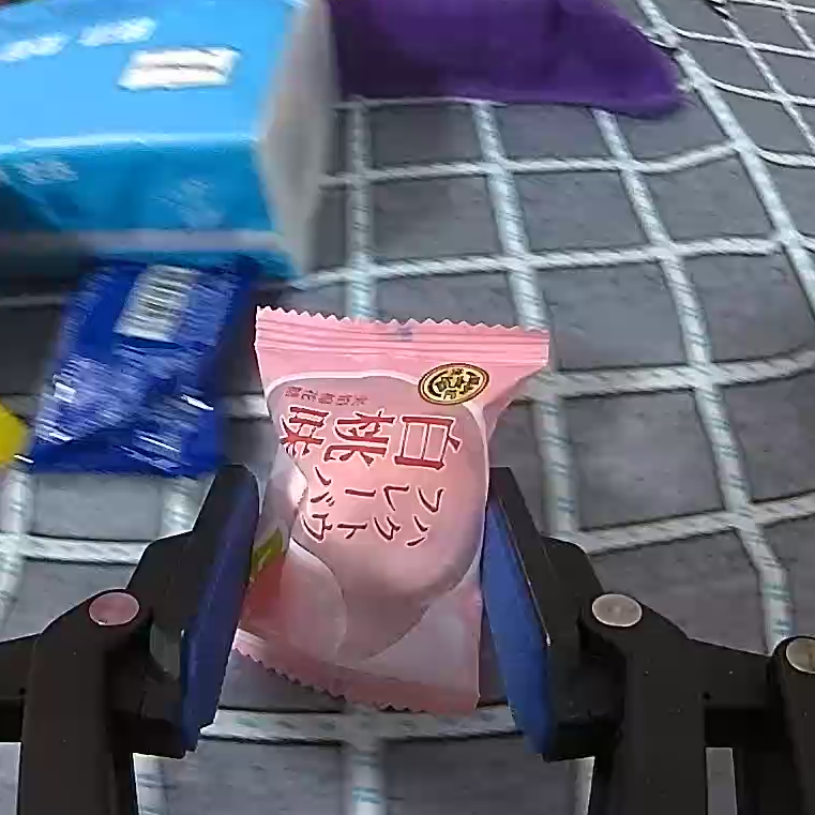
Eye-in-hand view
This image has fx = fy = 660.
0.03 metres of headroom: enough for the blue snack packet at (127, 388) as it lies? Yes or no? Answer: Yes
